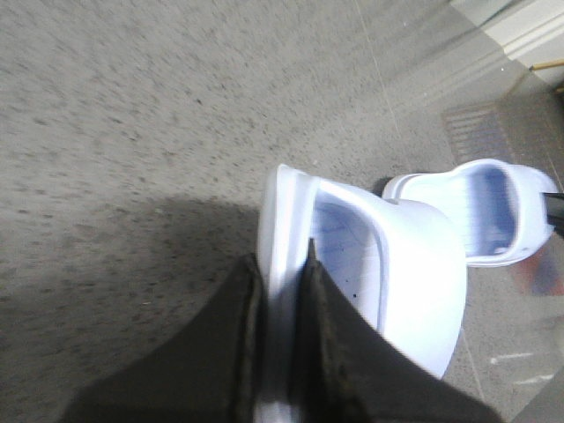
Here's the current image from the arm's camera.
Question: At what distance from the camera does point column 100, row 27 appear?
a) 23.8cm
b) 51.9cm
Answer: a

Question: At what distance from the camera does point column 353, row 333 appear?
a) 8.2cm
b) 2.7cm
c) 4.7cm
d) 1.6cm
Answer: a

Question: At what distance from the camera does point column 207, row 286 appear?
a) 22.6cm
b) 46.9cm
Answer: a

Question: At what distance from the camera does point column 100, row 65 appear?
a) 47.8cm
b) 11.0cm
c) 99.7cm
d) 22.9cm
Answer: d

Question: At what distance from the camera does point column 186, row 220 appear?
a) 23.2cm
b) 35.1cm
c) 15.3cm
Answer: a

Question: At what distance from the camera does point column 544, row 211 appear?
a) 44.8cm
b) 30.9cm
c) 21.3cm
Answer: a

